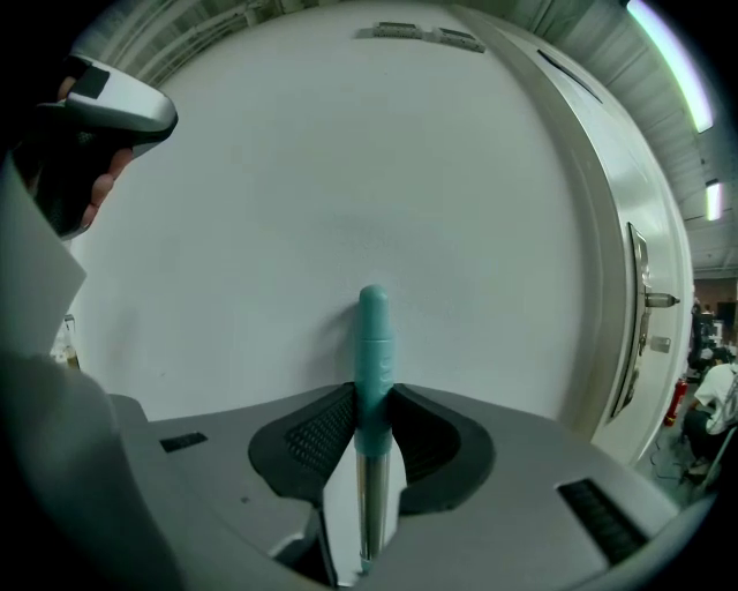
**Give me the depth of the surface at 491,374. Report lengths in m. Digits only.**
0.109

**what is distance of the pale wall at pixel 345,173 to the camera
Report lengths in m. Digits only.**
0.114

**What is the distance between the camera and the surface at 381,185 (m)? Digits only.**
0.113

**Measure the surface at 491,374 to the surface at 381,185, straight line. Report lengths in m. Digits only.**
0.162

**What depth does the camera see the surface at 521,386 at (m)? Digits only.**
0.109

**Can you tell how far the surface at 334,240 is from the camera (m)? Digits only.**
0.114

